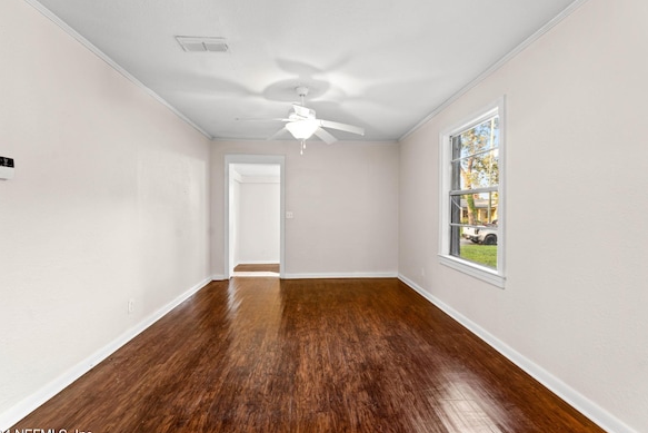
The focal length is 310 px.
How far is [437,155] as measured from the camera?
416 centimetres

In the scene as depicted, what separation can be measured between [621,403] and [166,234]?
4.25m

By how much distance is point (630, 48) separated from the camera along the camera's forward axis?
169 centimetres

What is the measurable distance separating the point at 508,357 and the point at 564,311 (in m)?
0.76

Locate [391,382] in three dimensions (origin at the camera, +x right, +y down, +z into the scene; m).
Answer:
(0.49, 1.20, 2.27)

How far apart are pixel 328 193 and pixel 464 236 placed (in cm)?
264

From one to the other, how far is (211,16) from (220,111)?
2.10m

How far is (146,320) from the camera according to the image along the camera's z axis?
3346mm

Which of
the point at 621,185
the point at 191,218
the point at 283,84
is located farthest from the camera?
the point at 191,218

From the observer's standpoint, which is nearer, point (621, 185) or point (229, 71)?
point (621, 185)

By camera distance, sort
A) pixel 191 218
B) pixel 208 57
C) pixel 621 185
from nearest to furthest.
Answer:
pixel 621 185 → pixel 208 57 → pixel 191 218

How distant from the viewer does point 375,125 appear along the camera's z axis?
189 inches

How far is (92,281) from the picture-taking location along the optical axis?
2.52m

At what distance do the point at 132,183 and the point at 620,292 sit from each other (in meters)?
3.87

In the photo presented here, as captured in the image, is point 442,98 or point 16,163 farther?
point 442,98

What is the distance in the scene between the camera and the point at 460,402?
202 cm

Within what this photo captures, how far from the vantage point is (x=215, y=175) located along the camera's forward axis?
5681mm

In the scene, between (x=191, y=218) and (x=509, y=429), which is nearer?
(x=509, y=429)

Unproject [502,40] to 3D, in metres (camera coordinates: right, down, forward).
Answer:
(1.40, -1.37, 2.46)

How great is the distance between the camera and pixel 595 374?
6.05ft

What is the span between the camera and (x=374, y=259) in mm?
5911

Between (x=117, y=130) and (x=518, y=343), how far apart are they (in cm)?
390

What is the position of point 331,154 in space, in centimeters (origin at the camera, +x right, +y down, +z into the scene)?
(15, -115, 583)
